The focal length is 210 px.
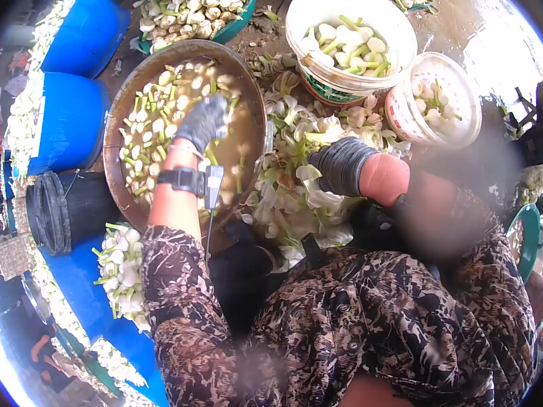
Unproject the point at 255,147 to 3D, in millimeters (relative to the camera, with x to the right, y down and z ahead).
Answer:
(-42, -148, 542)

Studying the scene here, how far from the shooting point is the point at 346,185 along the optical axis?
0.276m

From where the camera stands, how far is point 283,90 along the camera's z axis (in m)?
0.609

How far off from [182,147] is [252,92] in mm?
332

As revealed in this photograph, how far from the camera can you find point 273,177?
1.969 feet

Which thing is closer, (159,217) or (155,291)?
(155,291)

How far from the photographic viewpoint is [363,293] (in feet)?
0.676

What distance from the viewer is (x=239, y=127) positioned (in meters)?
0.535

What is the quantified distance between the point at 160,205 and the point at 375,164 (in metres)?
0.294

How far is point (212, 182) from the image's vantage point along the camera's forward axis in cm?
30.9

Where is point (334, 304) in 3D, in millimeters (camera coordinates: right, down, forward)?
(73, 116, 213)

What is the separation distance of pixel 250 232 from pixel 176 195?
1.464ft

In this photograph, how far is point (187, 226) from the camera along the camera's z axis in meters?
0.296

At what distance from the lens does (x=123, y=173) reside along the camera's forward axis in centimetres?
64.6

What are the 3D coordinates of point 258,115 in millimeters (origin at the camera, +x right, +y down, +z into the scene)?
(-34, -234, 521)

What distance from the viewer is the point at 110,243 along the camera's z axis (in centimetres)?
60.7

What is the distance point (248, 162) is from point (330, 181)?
304 mm

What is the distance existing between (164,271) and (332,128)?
0.484 m

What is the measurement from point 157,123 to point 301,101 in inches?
18.96
